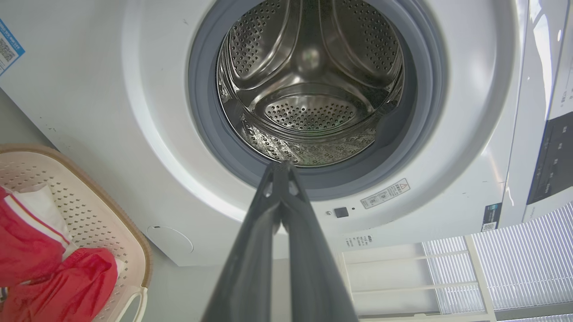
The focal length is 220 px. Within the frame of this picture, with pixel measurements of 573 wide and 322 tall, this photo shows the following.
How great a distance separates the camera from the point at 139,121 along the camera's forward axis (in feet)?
1.11

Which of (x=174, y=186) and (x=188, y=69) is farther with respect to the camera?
(x=174, y=186)

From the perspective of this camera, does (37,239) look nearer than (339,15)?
Yes

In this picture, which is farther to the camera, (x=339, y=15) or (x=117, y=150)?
(x=339, y=15)

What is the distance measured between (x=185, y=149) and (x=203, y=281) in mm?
515

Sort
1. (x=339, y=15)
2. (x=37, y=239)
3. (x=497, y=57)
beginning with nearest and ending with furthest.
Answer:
(x=497, y=57), (x=37, y=239), (x=339, y=15)

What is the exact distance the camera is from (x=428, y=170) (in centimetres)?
33.8

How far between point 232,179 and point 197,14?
0.26m

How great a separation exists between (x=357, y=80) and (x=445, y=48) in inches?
16.06

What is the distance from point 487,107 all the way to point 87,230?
2.101 ft

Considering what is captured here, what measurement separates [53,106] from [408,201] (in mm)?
609

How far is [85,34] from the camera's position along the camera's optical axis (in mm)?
273

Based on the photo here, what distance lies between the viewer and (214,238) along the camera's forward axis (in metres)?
0.48

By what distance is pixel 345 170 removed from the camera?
40.7 cm

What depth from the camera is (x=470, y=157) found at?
30.3 centimetres

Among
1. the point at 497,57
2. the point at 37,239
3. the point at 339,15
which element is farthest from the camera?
the point at 339,15

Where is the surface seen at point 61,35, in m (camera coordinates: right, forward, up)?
(-0.298, 0.277, 0.161)

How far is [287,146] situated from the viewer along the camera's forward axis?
0.74 metres

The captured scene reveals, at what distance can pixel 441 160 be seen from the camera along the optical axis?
325 mm

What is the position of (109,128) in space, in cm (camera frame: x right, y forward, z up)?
(-28.4, 35.2, 4.4)

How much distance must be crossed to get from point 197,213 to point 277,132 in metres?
0.41

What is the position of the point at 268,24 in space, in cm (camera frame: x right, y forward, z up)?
(-4.6, 60.5, 36.1)

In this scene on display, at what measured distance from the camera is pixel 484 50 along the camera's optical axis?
24.1 cm
